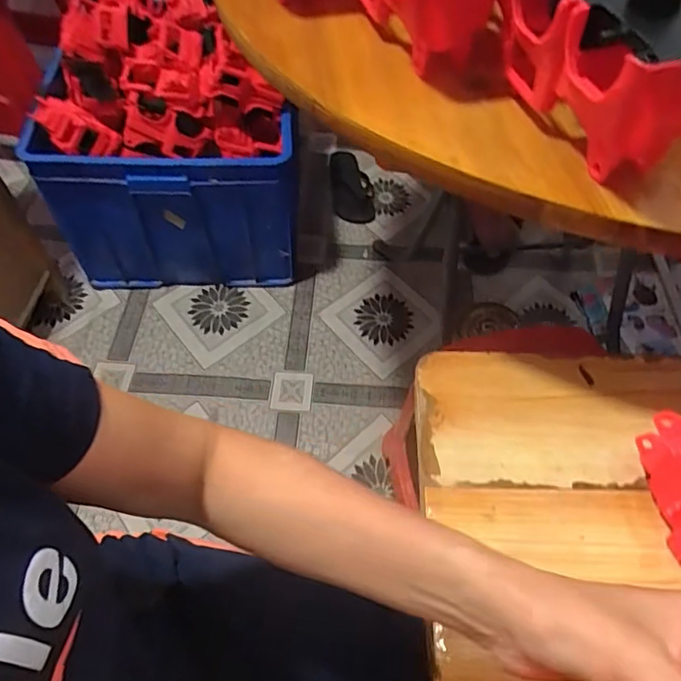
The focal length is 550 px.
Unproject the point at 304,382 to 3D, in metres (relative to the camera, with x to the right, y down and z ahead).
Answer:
(-0.072, 0.087, 1.130)

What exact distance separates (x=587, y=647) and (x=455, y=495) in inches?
7.91

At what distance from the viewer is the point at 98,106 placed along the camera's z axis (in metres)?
1.077

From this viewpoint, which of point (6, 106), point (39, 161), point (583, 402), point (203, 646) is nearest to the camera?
point (203, 646)

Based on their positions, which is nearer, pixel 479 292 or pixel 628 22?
pixel 628 22

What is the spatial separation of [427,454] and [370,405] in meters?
0.639

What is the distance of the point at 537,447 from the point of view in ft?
1.481

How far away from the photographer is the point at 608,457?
1.452ft

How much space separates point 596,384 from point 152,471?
378 mm

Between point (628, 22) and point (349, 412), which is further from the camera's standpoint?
point (349, 412)

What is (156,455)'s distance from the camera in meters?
0.327

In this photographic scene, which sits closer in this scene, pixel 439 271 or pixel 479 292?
pixel 439 271

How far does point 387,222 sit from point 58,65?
777 millimetres

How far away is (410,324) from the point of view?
1244 millimetres

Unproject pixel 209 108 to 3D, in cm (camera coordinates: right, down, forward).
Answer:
(-25.4, -45.1, 110.2)

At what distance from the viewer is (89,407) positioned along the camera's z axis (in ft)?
0.952

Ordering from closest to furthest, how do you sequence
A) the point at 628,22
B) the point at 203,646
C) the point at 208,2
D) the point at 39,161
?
the point at 628,22, the point at 203,646, the point at 39,161, the point at 208,2

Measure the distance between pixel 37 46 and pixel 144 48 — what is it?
525mm

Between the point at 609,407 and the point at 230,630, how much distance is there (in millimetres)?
374

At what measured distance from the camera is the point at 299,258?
131.9 centimetres

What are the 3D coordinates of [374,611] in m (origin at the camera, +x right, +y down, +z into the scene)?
(0.029, 0.232, 0.464)

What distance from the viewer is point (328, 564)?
12.34 inches

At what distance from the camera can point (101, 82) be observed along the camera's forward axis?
1.181 meters
